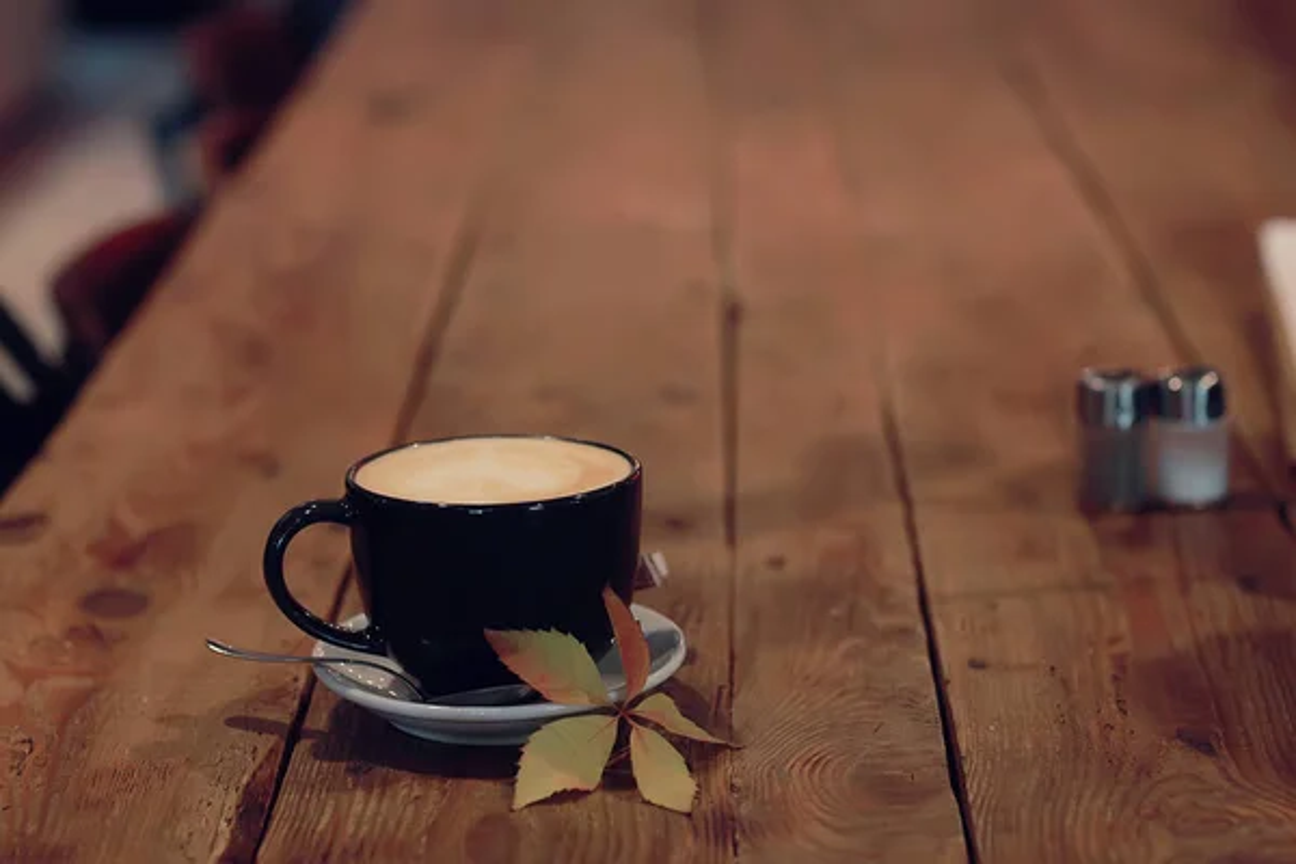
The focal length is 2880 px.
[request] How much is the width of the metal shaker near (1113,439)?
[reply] 3.2 centimeters
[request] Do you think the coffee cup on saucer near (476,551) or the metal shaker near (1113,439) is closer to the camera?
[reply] the coffee cup on saucer
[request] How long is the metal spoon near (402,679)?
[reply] 12.1 centimeters
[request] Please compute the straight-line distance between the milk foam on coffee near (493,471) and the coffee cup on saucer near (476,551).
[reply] 7.8 centimeters
